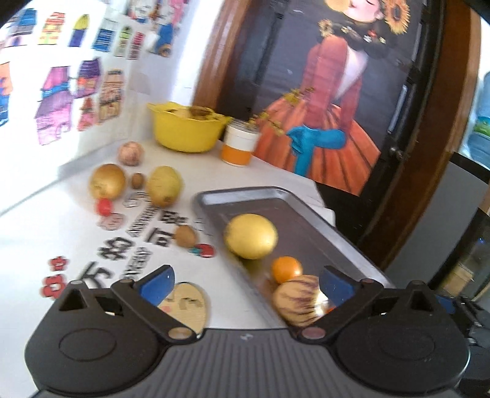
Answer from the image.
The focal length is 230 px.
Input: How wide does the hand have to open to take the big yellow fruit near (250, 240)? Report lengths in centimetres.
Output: About 6.3 cm across.
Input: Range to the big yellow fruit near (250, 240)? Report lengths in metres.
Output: It's roughly 0.250 m from the lens.
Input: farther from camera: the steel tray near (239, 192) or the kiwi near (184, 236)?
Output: It's the steel tray.
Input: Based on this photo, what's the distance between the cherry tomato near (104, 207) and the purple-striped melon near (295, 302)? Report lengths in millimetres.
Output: It's about 248 mm.
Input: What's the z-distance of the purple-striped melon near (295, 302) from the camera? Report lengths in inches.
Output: I'd estimate 7.4 in.
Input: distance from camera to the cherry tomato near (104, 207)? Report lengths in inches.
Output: It's about 9.8 in away.
